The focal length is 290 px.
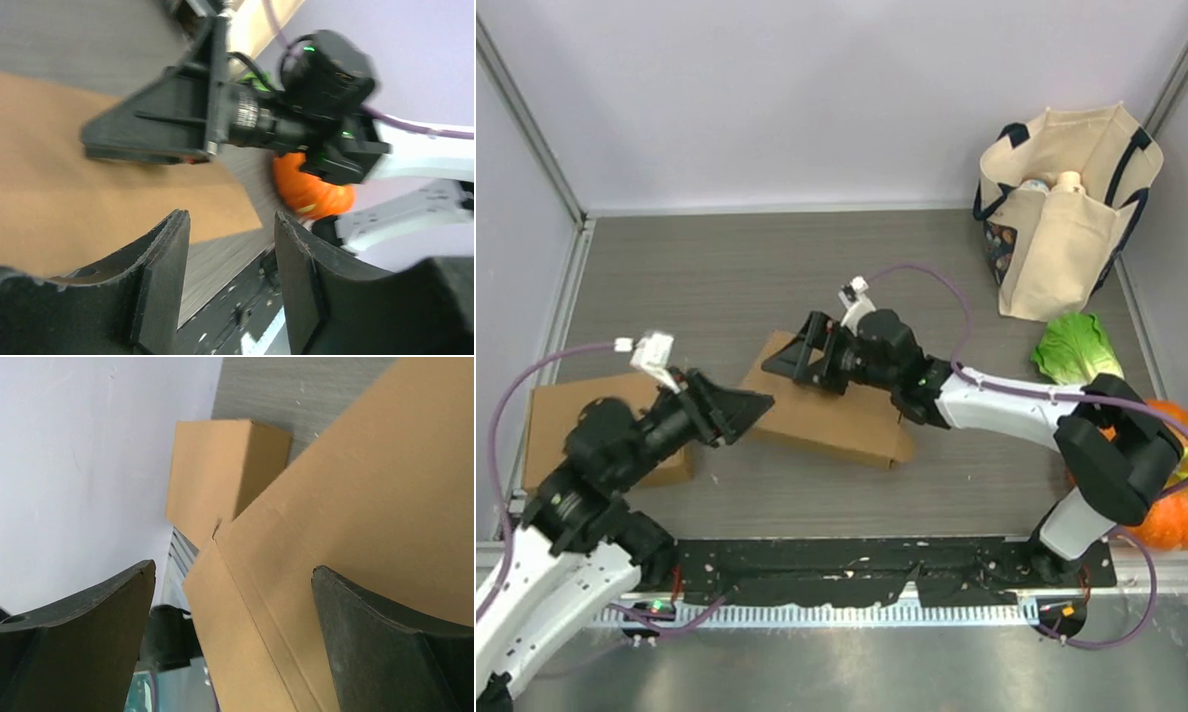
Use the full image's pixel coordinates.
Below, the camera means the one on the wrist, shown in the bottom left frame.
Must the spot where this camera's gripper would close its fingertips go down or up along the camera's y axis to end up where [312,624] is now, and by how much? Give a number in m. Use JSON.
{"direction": "down", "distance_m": 0.029}

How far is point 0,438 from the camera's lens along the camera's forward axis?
475 millimetres

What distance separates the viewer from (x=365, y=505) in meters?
0.152

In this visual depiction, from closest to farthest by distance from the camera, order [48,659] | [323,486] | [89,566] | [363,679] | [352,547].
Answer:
1. [48,659]
2. [363,679]
3. [352,547]
4. [323,486]
5. [89,566]

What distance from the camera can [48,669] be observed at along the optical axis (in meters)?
0.066

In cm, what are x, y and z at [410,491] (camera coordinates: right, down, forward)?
(8.3, -2.1, 13.9)

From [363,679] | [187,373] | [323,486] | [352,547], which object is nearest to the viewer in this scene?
[363,679]

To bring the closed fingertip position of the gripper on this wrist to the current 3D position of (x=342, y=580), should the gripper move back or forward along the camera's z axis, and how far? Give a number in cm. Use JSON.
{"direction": "back", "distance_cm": 3.4}

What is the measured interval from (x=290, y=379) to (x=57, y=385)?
388 mm

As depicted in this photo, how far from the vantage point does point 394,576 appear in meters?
0.133

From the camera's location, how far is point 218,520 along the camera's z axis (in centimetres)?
37.9

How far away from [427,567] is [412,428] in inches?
2.85

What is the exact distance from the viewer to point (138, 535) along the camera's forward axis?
2.191ft

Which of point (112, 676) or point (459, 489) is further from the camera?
point (459, 489)

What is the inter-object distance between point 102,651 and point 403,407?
180mm

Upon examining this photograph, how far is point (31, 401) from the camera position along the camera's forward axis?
0.471 m

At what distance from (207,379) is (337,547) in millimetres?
535

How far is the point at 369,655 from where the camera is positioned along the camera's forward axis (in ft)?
0.280

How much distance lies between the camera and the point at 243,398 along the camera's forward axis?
45.2cm

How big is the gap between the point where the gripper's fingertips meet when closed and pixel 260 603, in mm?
41

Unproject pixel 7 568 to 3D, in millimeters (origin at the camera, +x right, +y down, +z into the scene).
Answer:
(-455, 68, 565)

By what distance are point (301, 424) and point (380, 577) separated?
25.4 cm

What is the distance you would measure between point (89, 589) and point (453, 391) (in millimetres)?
185

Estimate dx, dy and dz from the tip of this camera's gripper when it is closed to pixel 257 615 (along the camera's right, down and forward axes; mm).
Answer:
(14, 31, 27)

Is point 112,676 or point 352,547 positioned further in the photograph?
point 352,547

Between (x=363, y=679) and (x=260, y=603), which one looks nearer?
(x=363, y=679)

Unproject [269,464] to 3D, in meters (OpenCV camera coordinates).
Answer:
(0.038, -0.083, 0.345)
